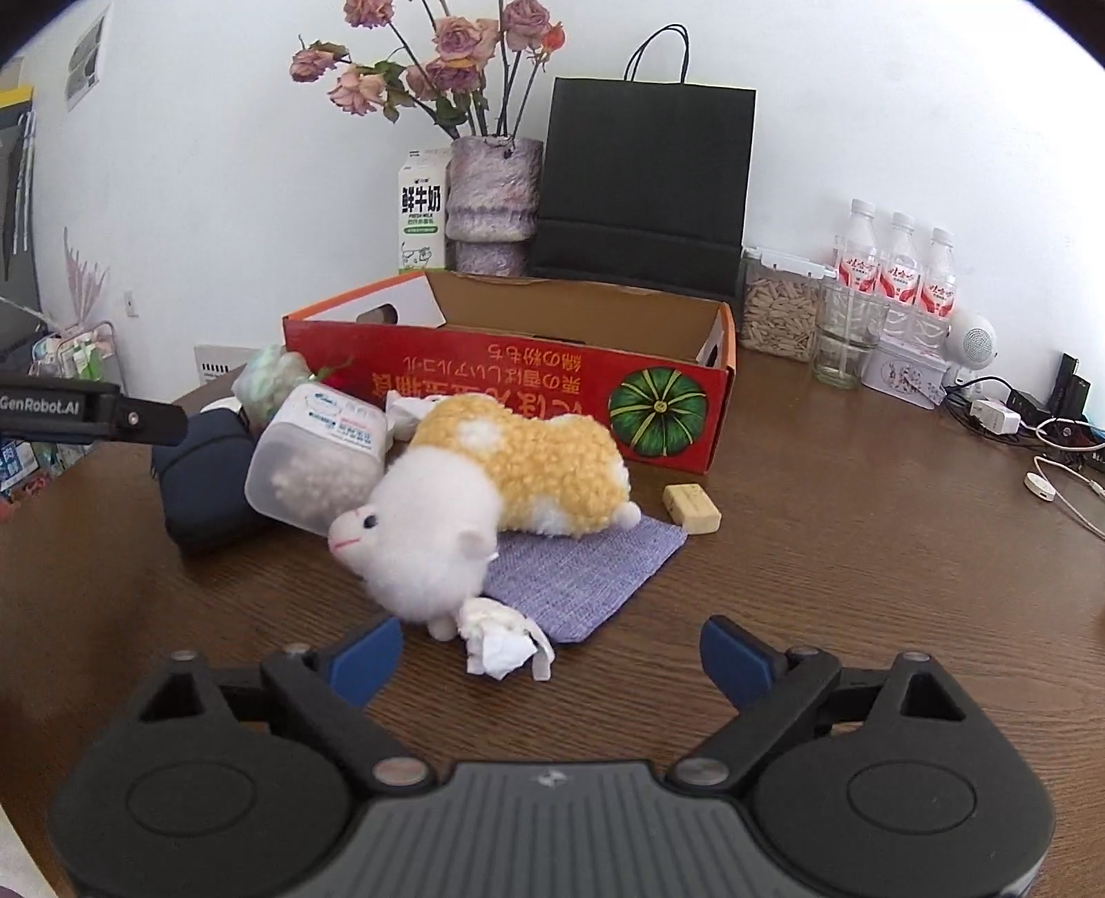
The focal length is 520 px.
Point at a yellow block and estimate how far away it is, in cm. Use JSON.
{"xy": [693, 510], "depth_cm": 25.9}
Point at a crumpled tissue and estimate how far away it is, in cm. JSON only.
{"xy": [500, 638], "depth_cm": 16.7}
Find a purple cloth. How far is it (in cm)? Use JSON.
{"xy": [588, 573], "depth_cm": 22.4}
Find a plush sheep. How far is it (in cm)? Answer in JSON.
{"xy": [483, 498], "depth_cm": 19.7}
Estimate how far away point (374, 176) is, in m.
0.713
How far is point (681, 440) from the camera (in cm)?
30.3
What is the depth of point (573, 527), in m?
0.228
